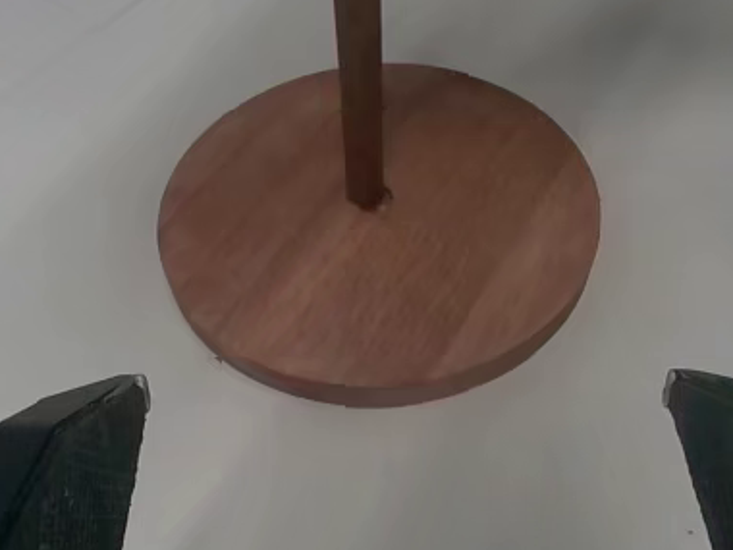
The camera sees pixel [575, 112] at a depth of 10.9 inches.
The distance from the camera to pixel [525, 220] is 9.0 inches.
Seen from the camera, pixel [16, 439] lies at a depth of 2.8 inches.
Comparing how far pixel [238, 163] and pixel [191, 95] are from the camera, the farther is pixel [191, 95].
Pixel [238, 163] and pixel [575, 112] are 4.8 inches apart.
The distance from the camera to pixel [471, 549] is 7.0 inches.
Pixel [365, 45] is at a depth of 7.6 inches.
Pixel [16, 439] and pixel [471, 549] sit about 5.2 inches from each other.
